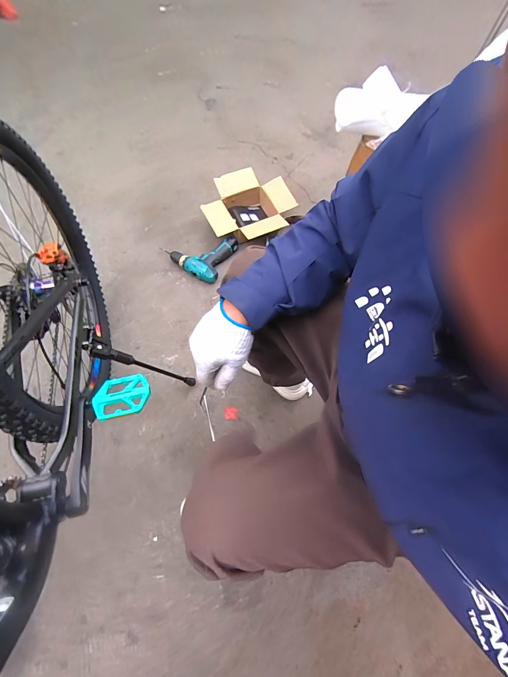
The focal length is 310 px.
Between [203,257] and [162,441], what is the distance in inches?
23.82

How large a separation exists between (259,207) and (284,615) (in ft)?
4.058

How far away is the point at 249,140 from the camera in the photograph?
1294 millimetres

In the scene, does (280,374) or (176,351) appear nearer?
(280,374)

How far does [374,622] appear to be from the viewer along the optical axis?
0.735 metres

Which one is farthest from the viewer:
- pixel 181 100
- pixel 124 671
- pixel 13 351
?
pixel 181 100

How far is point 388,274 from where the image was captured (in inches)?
11.28

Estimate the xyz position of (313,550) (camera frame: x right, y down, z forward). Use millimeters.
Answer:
(69, 247, 365)

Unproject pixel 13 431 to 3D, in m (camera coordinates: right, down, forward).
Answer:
(-0.388, 0.150, 0.505)

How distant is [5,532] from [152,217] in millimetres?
1045

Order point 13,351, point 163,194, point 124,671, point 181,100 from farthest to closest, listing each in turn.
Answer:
point 181,100 → point 163,194 → point 124,671 → point 13,351

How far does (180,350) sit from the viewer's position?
3.253 ft

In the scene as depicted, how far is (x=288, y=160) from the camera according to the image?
4.130 ft

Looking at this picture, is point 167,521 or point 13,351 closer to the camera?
point 13,351

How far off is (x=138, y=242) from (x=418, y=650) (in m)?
1.406

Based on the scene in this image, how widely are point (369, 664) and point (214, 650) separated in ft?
1.147

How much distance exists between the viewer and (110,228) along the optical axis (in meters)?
1.171

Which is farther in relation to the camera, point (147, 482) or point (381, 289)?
point (147, 482)

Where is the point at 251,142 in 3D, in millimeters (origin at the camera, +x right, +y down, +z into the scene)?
(-12, -807, 1290)

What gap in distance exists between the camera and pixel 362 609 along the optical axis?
0.744 metres

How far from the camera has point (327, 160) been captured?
1254 millimetres

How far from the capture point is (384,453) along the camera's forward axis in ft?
0.836

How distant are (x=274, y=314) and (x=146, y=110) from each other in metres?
1.406
